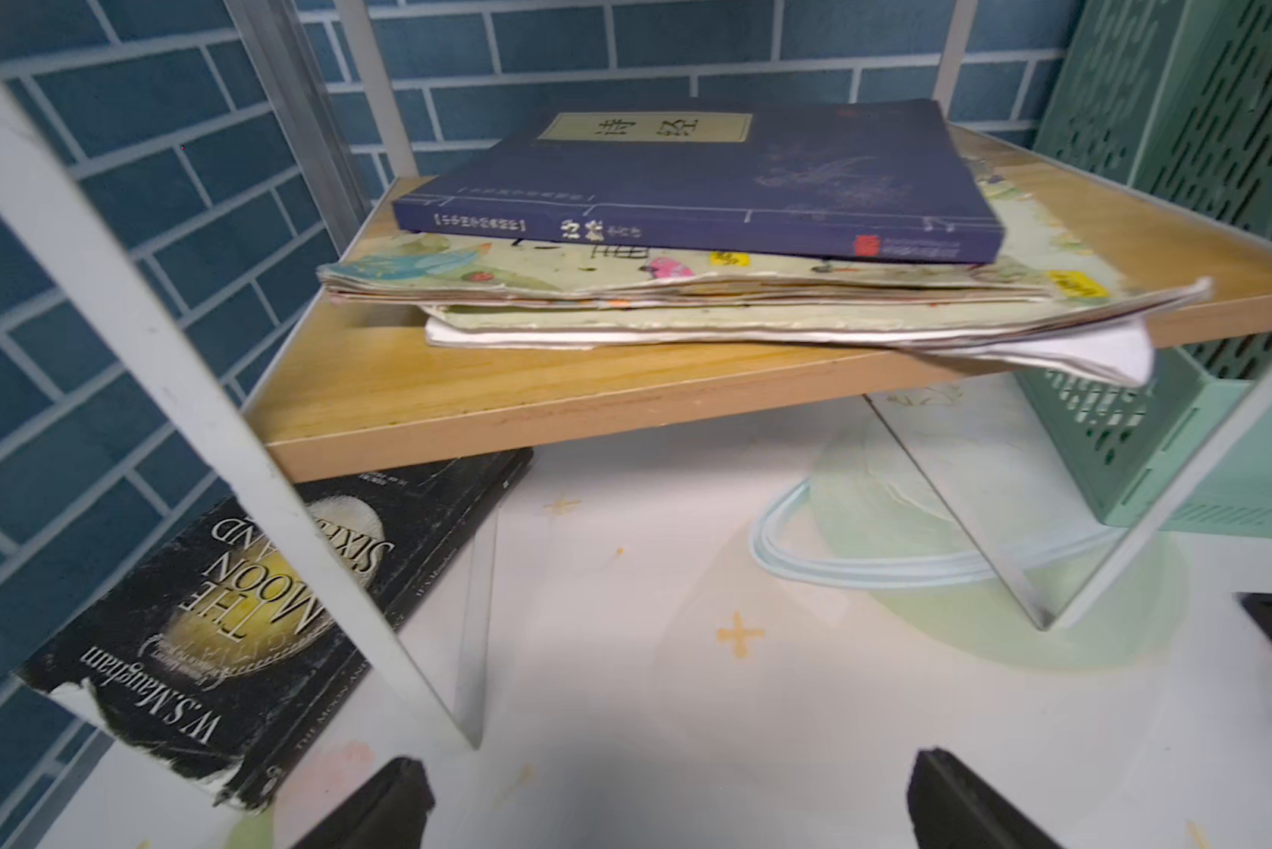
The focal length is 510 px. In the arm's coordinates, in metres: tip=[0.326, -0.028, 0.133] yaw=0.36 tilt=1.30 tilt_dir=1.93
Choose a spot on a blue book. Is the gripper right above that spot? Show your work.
Blue book: pixel (718, 177)
Spot straight below the gripper: below the image
Error right in the image: about 0.018 m
Error up in the image: about 0.153 m
Image right, in the arm's axes = (cos(yaw), sin(yaw)) = (cos(0.36), sin(0.36)) = (0.936, 0.352)
Image up, in the arm's axes = (-sin(yaw), cos(yaw)) = (-0.352, 0.936)
Move = error right * image right + error up * image up = 0.018 * (0.936, 0.352) + 0.153 * (-0.352, 0.936) = (-0.037, 0.150) m
New position = tip + move = (0.326, -0.028) + (-0.037, 0.150) = (0.289, 0.122) m
Distance to move = sqrt((-0.037)^2 + 0.150^2) = 0.154 m
Lined up (within 0.02 m)? 0.154 >= 0.02, so no
